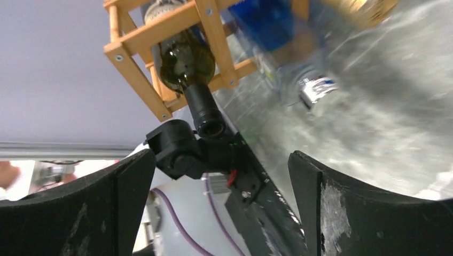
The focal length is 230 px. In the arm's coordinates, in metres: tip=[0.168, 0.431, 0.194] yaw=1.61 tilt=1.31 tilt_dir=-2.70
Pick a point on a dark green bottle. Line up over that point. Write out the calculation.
Dark green bottle: pixel (184, 61)
Spot straight below the gripper: (362, 165)
Offset right in the image ≈ -0.106 m
Offset up in the image ≈ 0.119 m
Image right, in the arm's axes = (cos(yaw), sin(yaw)) = (cos(1.61), sin(1.61)) = (-0.039, 0.999)
Image up, in the arm's axes = (-sin(yaw), cos(yaw)) = (-0.999, -0.039)
Move = offset right × image right + offset up × image up = -0.106 × (-0.039, 0.999) + 0.119 × (-0.999, -0.039) = (-0.115, -0.111) m
New position = tip + move = (0.168, 0.431) + (-0.115, -0.111) = (0.053, 0.320) m
Length of the move = √((-0.115)² + (-0.111)²) = 0.160 m
Already lined up (within 0.02 m)? 0.160 ≥ 0.02, so no
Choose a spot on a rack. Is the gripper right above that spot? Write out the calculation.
Rack: pixel (132, 37)
Spot straight below the gripper: (362, 165)
Offset right in the image ≈ -0.105 m
Offset up in the image ≈ 0.128 m
Image right, in the arm's axes = (cos(yaw), sin(yaw)) = (cos(1.61), sin(1.61)) = (-0.039, 0.999)
Image up, in the arm's axes = (-sin(yaw), cos(yaw)) = (-0.999, -0.039)
Move = offset right × image right + offset up × image up = -0.105 × (-0.039, 0.999) + 0.128 × (-0.999, -0.039) = (-0.124, -0.110) m
New position = tip + move = (0.168, 0.431) + (-0.124, -0.110) = (0.044, 0.321) m
Length of the move = √((-0.124)² + (-0.110)²) = 0.166 m
Lined up (within 0.02 m)? 0.166 ≥ 0.02, so no
